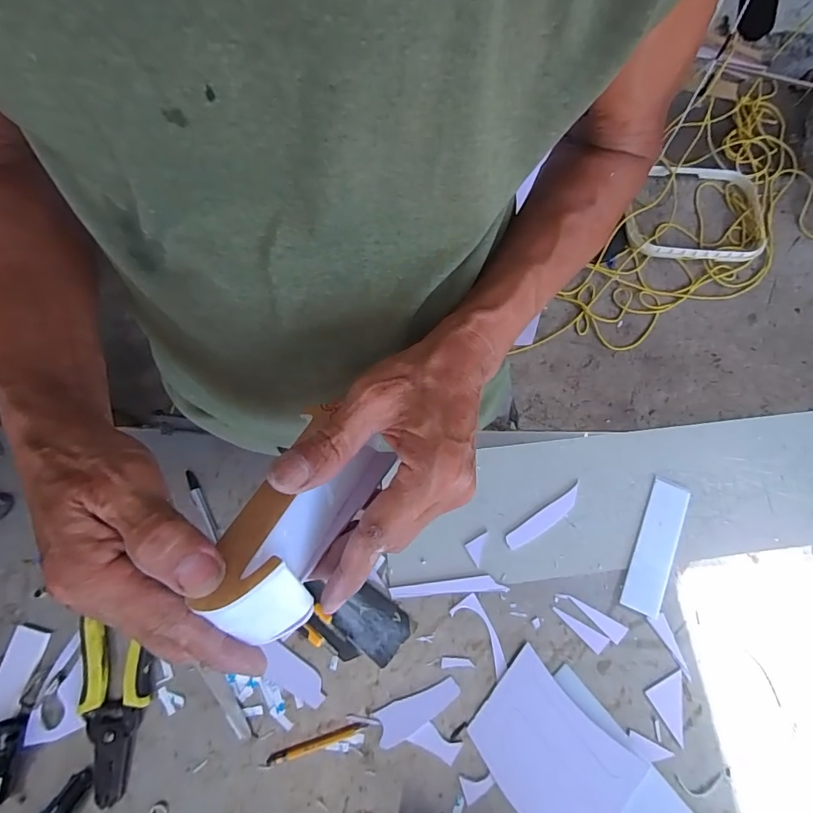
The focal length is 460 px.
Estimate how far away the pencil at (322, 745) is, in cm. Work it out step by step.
Edges: (265, 763), (368, 724)
Physical span across the line of sight ~ 9.9 cm
Apparent span = sqrt((368 - 265)**2 + (763 - 724)**2) = 110 px
Depth = focal length * physical span / apparent span = 460 * 9.9 / 110 = 41.4 cm
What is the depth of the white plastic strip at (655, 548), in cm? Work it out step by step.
Edges: (672, 484), (638, 613)
Physical span across the line of sight ~ 13.7 cm
Apparent span = sqrt((672 - 638)**2 + (613 - 484)**2) = 133 px
Depth = focal length * physical span / apparent span = 460 * 13.7 / 133 = 47.4 cm
